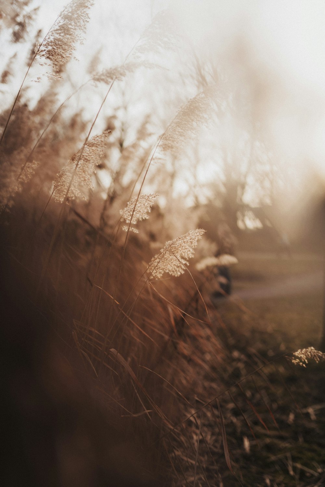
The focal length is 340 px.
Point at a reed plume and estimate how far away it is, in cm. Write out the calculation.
Location: (80, 170)
Edge pixels: (59, 201), (107, 130)
Size in pixels = sqrt((107 - 59)^2 + (201 - 130)^2) = 86 px
Actual size: about 24.6 cm
Distance = focal length * actual size / size in pixels = 340 * 24.6 / 86 = 97.3 cm
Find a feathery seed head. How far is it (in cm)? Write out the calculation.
Location: (188, 121)
Edge pixels: (163, 152), (215, 87)
Size in pixels = sqrt((215 - 163)^2 + (152 - 87)^2) = 83 px
Actual size: about 24.4 cm
Distance = focal length * actual size / size in pixels = 340 * 24.4 / 83 = 100.0 cm
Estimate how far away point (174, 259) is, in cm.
90.1
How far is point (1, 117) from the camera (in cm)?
124.3
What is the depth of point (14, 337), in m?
0.941
